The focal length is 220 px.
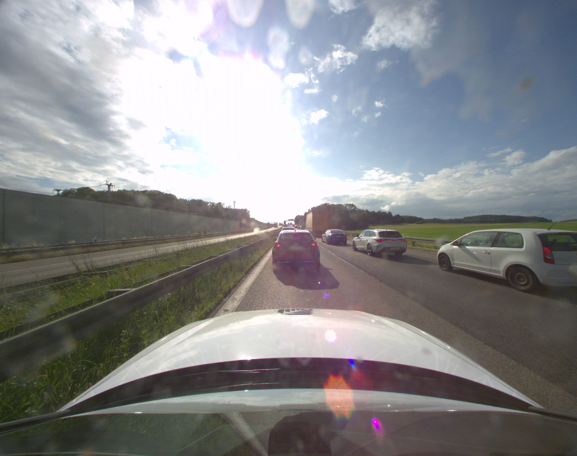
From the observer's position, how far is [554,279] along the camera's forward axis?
4.65m

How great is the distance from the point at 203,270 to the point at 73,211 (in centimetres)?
3052

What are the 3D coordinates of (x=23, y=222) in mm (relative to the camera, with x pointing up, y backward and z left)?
(401, -20313, 25267)

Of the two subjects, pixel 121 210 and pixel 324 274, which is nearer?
pixel 324 274

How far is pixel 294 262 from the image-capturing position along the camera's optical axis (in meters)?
7.49

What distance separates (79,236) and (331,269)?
3201 centimetres

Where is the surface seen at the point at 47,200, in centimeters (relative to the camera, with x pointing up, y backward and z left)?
(267, -2232, 2531)

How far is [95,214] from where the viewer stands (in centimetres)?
2777

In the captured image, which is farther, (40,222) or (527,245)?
(40,222)

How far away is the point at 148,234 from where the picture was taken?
125 feet

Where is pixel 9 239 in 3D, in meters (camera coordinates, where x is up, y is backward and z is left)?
(-1.15, -19.17, 25.15)

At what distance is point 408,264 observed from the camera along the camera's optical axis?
8.60 metres

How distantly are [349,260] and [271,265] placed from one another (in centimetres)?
362

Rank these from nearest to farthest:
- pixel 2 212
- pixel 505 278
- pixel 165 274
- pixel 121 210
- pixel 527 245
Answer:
pixel 165 274, pixel 527 245, pixel 505 278, pixel 2 212, pixel 121 210

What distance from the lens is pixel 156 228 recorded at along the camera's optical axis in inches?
1590

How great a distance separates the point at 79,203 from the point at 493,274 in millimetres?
36834

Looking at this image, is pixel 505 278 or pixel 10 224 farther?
pixel 10 224

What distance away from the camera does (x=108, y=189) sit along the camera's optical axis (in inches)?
2177

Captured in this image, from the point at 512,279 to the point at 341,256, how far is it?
6622 mm

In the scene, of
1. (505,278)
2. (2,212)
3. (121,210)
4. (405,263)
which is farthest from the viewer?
(121,210)

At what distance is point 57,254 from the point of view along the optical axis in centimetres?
1729

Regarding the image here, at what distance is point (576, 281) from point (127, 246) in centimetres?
3191

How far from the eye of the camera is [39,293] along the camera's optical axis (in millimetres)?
3569
